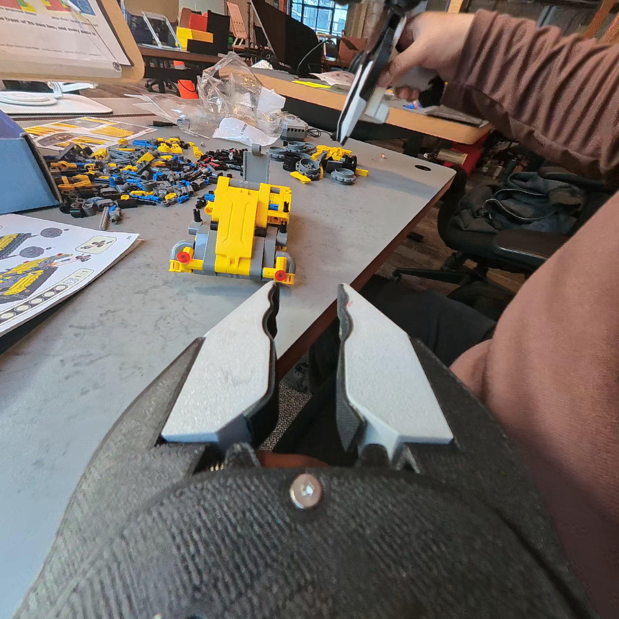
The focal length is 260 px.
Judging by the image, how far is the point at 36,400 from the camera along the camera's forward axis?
0.403ft

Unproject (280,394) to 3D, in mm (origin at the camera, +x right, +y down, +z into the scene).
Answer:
(-99, 285, 868)

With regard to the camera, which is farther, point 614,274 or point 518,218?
point 518,218

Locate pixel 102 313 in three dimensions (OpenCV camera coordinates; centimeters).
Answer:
(-13.2, 0.3, 16.5)

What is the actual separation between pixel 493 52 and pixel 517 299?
323 mm

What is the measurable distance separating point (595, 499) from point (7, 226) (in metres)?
0.41

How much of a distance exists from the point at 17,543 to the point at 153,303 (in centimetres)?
12.2

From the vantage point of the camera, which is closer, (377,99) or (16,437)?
(16,437)

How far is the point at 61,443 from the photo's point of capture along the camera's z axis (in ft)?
0.37

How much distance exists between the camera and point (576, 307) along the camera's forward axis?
0.16m

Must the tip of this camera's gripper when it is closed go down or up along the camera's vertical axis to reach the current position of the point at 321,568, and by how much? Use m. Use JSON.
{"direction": "down", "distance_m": 0.056}

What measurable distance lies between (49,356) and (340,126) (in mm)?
465

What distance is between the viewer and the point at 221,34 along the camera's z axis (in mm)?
3466

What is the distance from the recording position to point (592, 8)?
4.48 meters

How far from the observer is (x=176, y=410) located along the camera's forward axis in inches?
2.70

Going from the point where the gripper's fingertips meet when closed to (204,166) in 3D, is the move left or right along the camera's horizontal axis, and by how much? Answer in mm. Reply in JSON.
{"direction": "left", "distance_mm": 149}

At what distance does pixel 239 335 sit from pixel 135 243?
0.19m

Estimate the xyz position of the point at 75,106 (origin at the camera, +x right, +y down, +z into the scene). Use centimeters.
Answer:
(-44.6, -38.7, 49.5)

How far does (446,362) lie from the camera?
0.31 meters

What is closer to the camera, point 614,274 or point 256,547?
point 256,547

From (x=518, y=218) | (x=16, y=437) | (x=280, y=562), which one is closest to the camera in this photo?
(x=280, y=562)

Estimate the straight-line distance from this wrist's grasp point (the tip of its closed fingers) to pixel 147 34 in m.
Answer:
2.31

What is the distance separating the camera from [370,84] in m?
0.36

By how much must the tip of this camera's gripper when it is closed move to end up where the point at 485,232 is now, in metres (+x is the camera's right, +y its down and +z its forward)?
(0.615, -0.255, 0.756)

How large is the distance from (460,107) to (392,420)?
18.91 inches

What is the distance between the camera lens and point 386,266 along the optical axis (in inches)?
59.22

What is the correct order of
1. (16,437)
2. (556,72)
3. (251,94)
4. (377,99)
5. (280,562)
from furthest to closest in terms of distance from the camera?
1. (251,94)
2. (377,99)
3. (556,72)
4. (16,437)
5. (280,562)
